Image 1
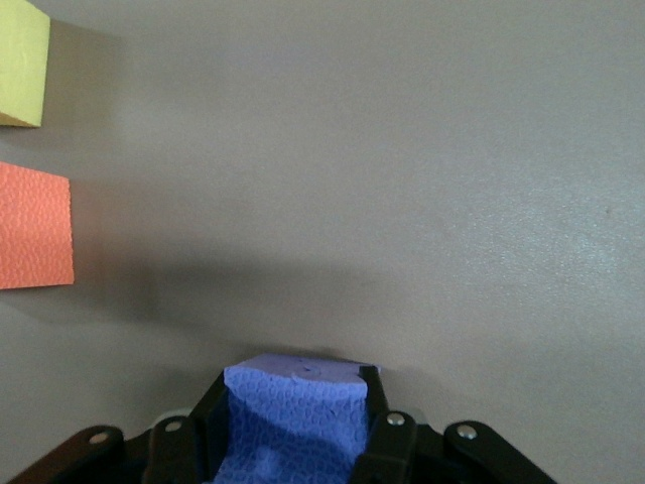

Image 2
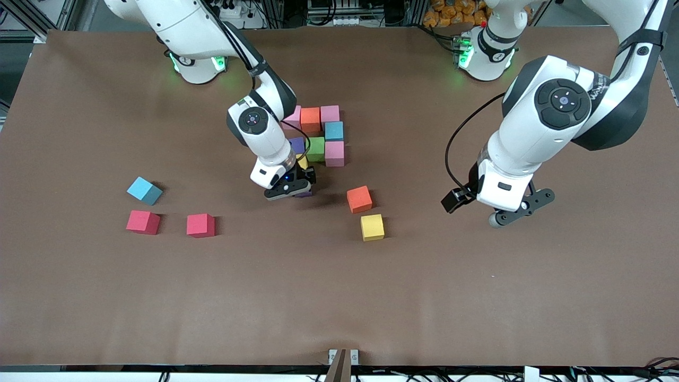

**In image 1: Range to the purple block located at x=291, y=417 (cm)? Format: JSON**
{"value_cm": 12.7}

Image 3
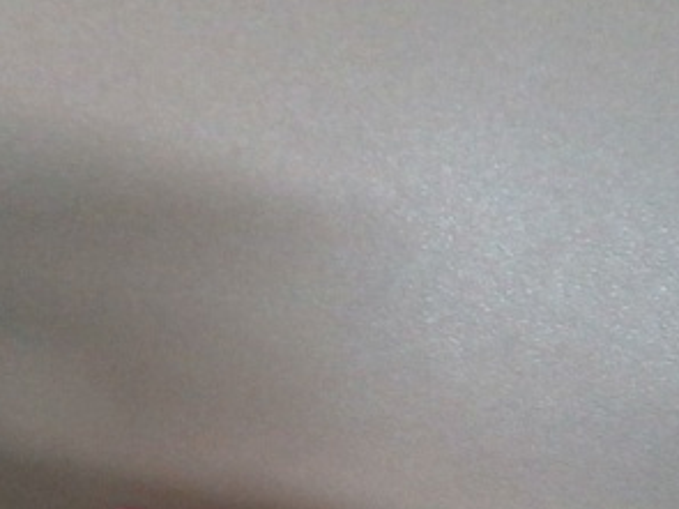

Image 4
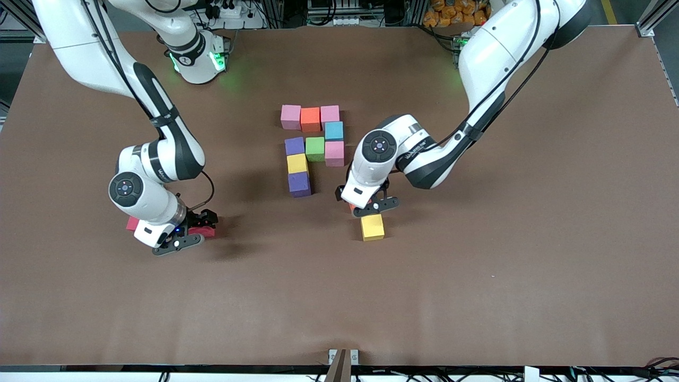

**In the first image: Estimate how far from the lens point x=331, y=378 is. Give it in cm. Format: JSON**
{"value_cm": 13.8}

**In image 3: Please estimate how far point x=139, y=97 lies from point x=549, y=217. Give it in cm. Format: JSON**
{"value_cm": 9.3}

